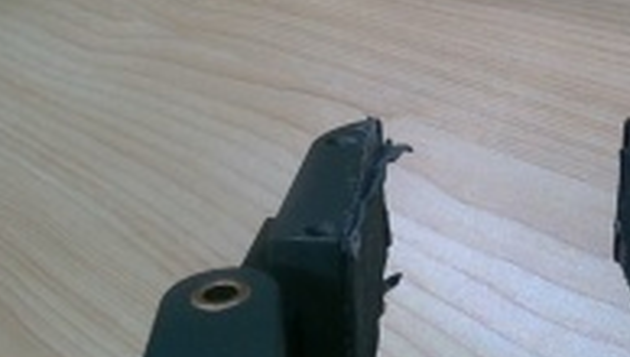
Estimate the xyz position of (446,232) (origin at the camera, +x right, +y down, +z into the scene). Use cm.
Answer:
(3.8, 1.5, 20.2)

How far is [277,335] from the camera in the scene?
6.7cm

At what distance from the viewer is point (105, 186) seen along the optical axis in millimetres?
280

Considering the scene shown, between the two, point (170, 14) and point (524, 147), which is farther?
point (170, 14)

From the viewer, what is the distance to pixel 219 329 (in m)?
0.069

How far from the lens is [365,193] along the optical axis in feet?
0.284

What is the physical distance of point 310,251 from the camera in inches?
2.94

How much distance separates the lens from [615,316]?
16.7 cm

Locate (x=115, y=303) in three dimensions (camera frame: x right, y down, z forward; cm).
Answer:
(-6.2, 4.0, 24.5)

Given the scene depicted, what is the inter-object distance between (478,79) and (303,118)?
2.53 inches

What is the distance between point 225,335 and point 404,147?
16.3 cm

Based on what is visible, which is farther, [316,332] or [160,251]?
[160,251]

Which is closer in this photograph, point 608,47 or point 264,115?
point 608,47

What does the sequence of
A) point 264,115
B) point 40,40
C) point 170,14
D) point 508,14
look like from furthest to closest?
point 40,40 > point 170,14 > point 264,115 > point 508,14

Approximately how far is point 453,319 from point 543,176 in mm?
49

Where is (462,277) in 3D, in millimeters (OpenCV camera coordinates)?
(41, 27, 192)

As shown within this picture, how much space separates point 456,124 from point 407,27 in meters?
0.052

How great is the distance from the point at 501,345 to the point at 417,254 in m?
0.038

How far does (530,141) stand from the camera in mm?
205

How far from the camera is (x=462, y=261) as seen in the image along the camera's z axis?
0.195m

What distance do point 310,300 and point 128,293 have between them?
0.181 meters

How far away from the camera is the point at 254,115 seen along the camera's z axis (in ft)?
0.871

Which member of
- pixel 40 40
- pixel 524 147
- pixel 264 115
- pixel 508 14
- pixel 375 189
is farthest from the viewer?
pixel 40 40
